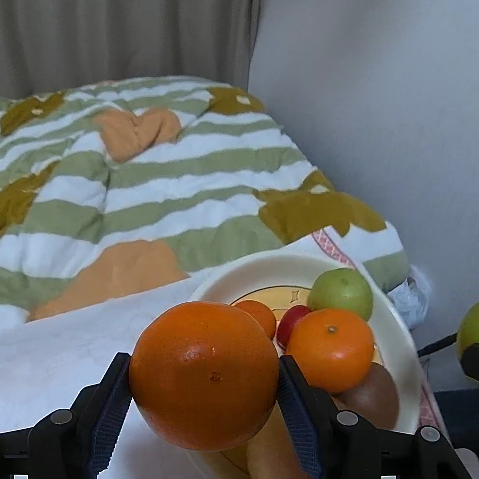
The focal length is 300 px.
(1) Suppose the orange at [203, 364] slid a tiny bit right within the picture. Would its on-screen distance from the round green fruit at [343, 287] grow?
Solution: No.
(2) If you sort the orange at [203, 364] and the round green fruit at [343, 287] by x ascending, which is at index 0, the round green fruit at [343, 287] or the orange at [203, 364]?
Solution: The orange.
